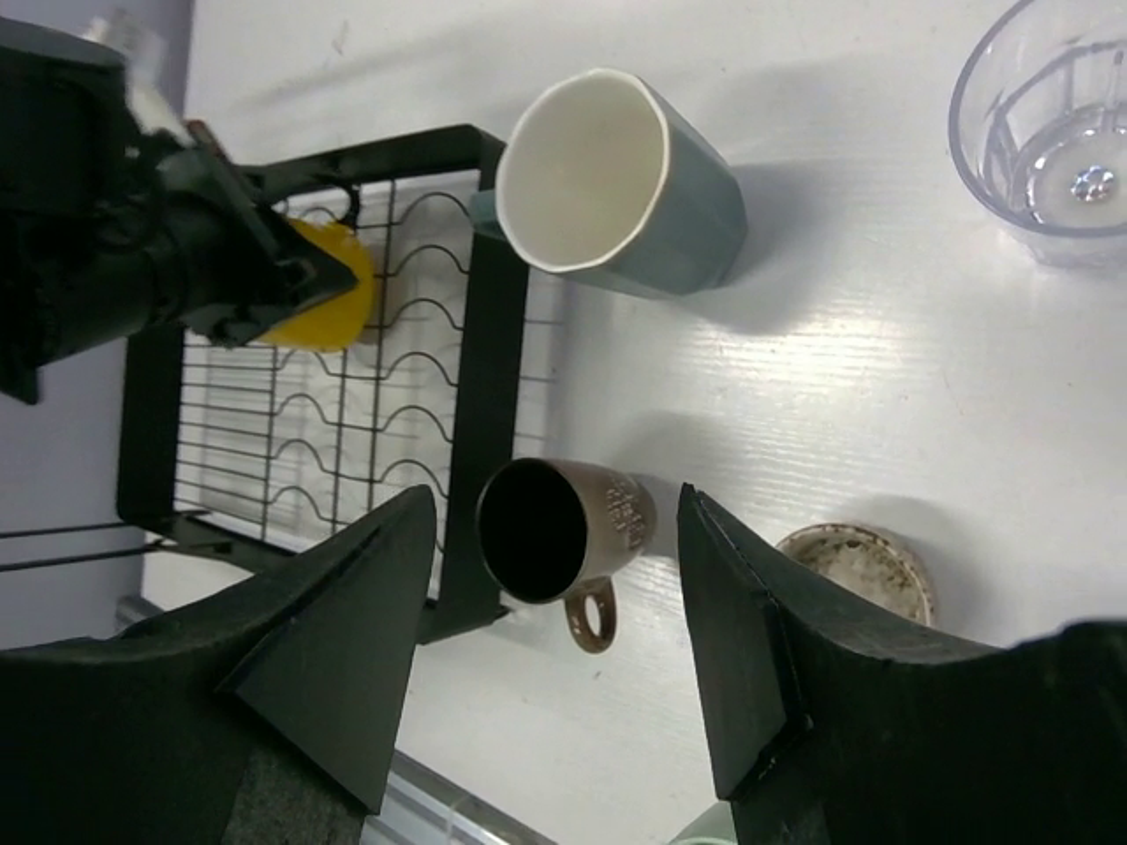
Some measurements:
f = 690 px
Question: Camera distance of the beige-brown cup (cm)? Answer in a sentence.
Answer: The depth at the beige-brown cup is 36.4 centimetres.

Question: Can I get the width of the beige-brown cup (cm)? Answer in a sentence.
Answer: From the image, the width of the beige-brown cup is estimated at 7.3 centimetres.

Question: how far away is the dish rack at (x=259, y=448) from the grey mug at (x=611, y=198)
Answer in cm. Answer in a sentence.
Answer: Going straight from the grey mug at (x=611, y=198) to the dish rack at (x=259, y=448) covers 39.9 centimetres.

Question: Could you check which is nearer to the camera, the grey mug at (x=611, y=198) or the dish rack? Answer in a sentence.
Answer: Between the grey mug at (x=611, y=198) and the dish rack, the lens is nearest to the grey mug.

